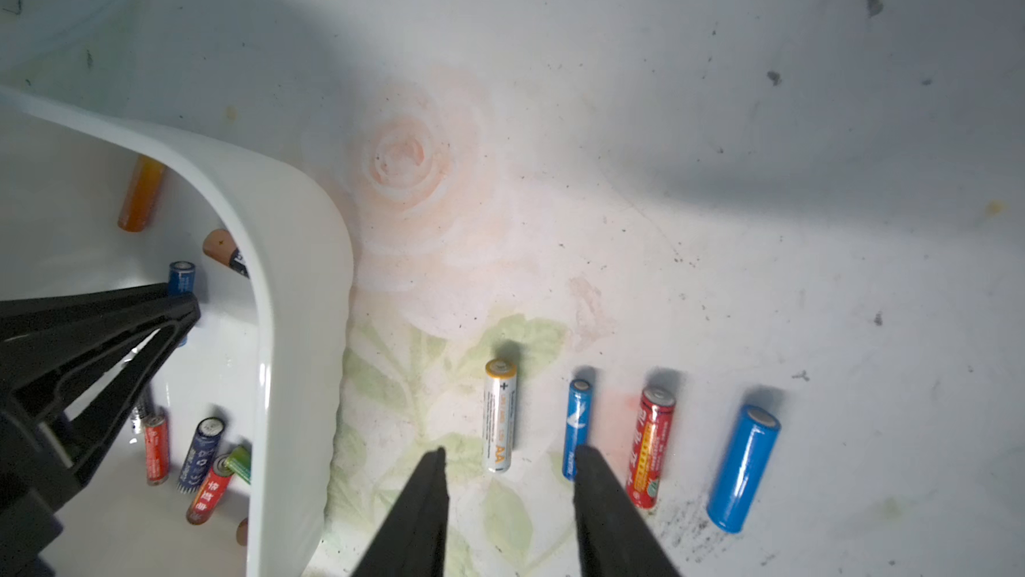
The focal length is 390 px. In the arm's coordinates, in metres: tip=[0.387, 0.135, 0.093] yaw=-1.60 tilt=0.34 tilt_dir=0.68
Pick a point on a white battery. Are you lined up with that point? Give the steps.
White battery: pixel (501, 373)
Where the gripper would land: (542, 323)
Error right in the picture ≈ -0.016 m
Error up in the picture ≈ -0.019 m
Picture right, in the arm's axes = (cos(yaw), sin(yaw)) = (cos(-1.60), sin(-1.60)) = (-0.029, -1.000)
Picture up, in the arm's axes = (-sin(yaw), cos(yaw)) = (1.000, -0.029)
Move = error right × picture right + error up × picture up = -0.016 × (-0.029, -1.000) + (-0.019) × (1.000, -0.029) = (-0.019, 0.017) m
Target = tip + move = (0.387, 0.135) + (-0.019, 0.017) = (0.368, 0.152) m
Distance to move = √((-0.019)² + 0.017²) = 0.025 m
Lined up (within 0.02 m)? 0.025 ≥ 0.02, so no
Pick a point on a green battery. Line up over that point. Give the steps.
Green battery: pixel (239, 455)
Where the gripper would land: (542, 323)
Error right in the picture ≈ -0.170 m
Error up in the picture ≈ -0.089 m
Picture right, in the arm's axes = (cos(yaw), sin(yaw)) = (cos(-1.60), sin(-1.60)) = (-0.029, -1.000)
Picture up, in the arm's axes = (-sin(yaw), cos(yaw)) = (1.000, -0.029)
Move = error right × picture right + error up × picture up = -0.170 × (-0.029, -1.000) + (-0.089) × (1.000, -0.029) = (-0.084, 0.173) m
Target = tip + move = (0.387, 0.135) + (-0.084, 0.173) = (0.303, 0.308) m
Distance to move = √((-0.084)² + 0.173²) = 0.192 m
Lined up already (within 0.02 m)? 0.192 ≥ 0.02, so no
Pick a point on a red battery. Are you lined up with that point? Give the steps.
Red battery: pixel (658, 402)
Where the gripper would land: (542, 323)
Error right in the picture ≈ 0.049 m
Error up in the picture ≈ -0.025 m
Picture right, in the arm's axes = (cos(yaw), sin(yaw)) = (cos(-1.60), sin(-1.60)) = (-0.029, -1.000)
Picture up, in the arm's axes = (-sin(yaw), cos(yaw)) = (1.000, -0.029)
Move = error right × picture right + error up × picture up = 0.049 × (-0.029, -1.000) + (-0.025) × (1.000, -0.029) = (-0.026, -0.048) m
Target = tip + move = (0.387, 0.135) + (-0.026, -0.048) = (0.361, 0.087) m
Distance to move = √((-0.026)² + (-0.048)²) = 0.055 m
Lined up (within 0.02 m)? 0.055 ≥ 0.02, so no
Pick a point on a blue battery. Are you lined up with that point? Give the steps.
Blue battery: pixel (758, 426)
Where the gripper would land: (542, 323)
Error right in the picture ≈ 0.086 m
Error up in the picture ≈ -0.028 m
Picture right, in the arm's axes = (cos(yaw), sin(yaw)) = (cos(-1.60), sin(-1.60)) = (-0.029, -1.000)
Picture up, in the arm's axes = (-sin(yaw), cos(yaw)) = (1.000, -0.029)
Move = error right × picture right + error up × picture up = 0.086 × (-0.029, -1.000) + (-0.028) × (1.000, -0.029) = (-0.030, -0.085) m
Target = tip + move = (0.387, 0.135) + (-0.030, -0.085) = (0.357, 0.050) m
Distance to move = √((-0.030)² + (-0.085)²) = 0.090 m
Lined up (within 0.02 m)? 0.090 ≥ 0.02, so no
